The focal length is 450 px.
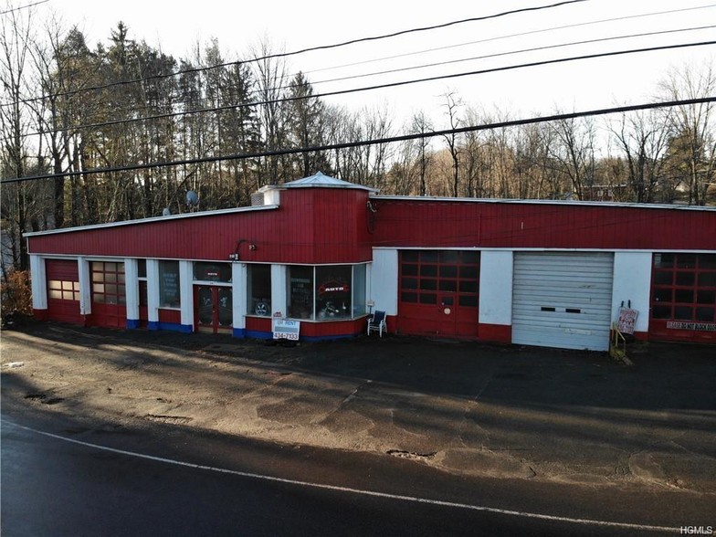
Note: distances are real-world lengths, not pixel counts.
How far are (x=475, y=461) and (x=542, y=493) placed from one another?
1234 millimetres

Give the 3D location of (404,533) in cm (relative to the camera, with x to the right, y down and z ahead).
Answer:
(54, 310, 528)

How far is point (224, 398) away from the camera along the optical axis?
34.8 feet

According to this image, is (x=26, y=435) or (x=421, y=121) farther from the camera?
(x=421, y=121)

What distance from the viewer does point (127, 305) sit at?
61.0ft

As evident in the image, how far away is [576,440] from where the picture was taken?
7.95 meters

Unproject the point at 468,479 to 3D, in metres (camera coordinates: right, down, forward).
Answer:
(1.65, 3.13, 6.71)

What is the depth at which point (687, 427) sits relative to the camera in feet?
27.4

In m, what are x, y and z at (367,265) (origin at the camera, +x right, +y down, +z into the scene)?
(0.36, -0.12, 16.77)

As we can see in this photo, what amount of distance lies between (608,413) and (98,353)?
15.0 metres

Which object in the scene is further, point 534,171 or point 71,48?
point 534,171

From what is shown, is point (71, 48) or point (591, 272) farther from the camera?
point (71, 48)

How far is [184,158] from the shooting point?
102ft

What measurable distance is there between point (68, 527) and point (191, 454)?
236 centimetres

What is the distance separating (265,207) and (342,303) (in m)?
4.30

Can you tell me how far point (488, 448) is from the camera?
7.74 m

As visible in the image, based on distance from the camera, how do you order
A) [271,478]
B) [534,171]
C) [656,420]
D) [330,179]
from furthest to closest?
[534,171], [330,179], [656,420], [271,478]

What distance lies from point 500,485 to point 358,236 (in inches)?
415

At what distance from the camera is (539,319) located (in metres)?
15.0

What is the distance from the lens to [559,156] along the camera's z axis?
122 feet

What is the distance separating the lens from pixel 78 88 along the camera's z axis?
2770 centimetres

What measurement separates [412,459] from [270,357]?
7.53m

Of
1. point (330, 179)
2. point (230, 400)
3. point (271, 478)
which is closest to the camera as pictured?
point (271, 478)
